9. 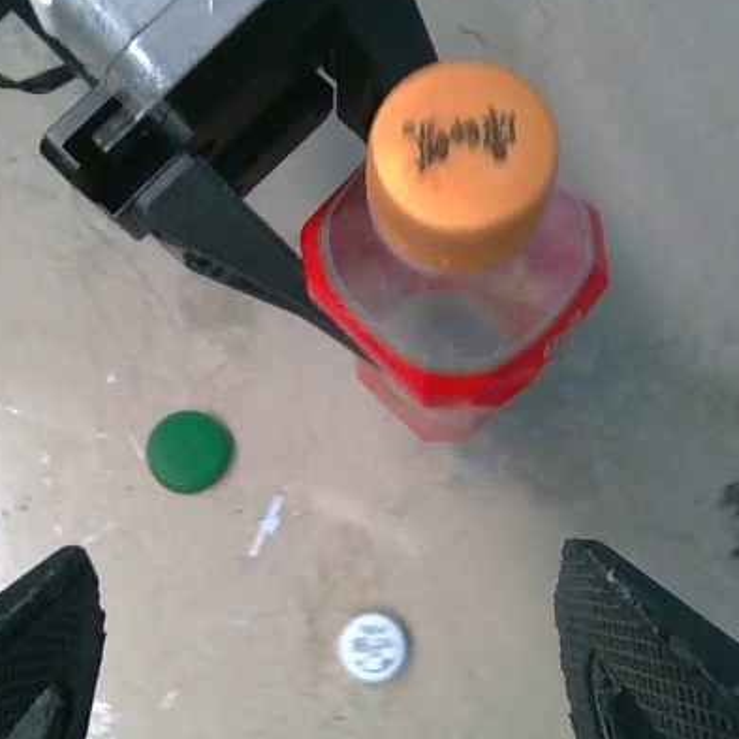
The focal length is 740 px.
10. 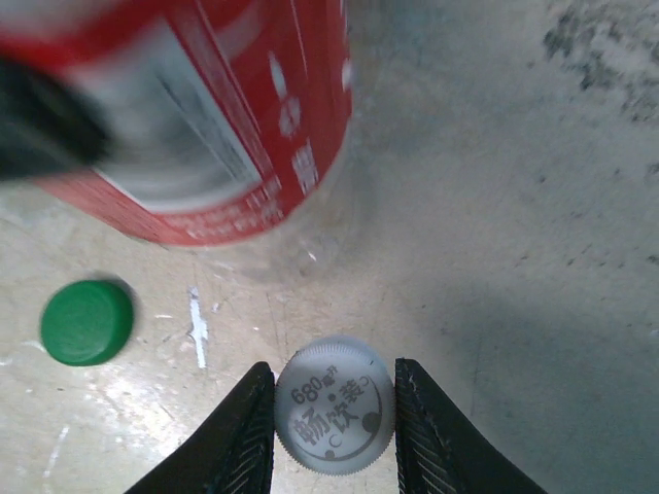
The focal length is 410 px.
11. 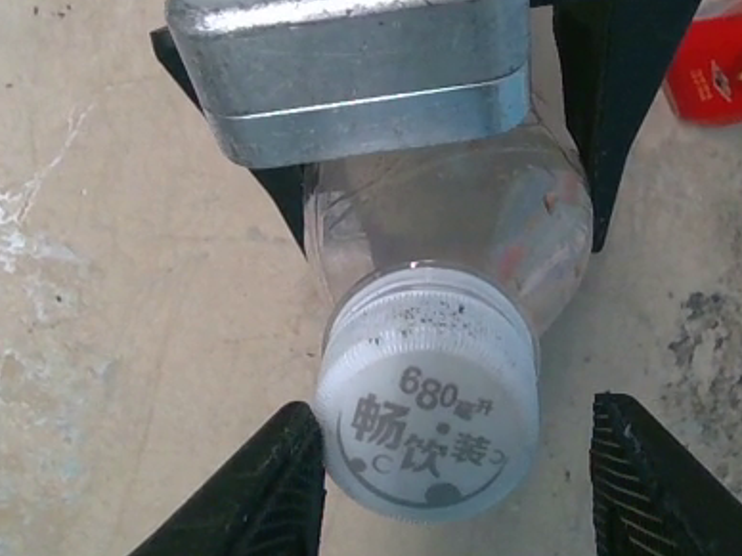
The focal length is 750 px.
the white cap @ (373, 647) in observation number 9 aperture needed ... 3.2cm
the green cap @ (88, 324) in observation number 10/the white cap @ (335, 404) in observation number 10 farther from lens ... The green cap
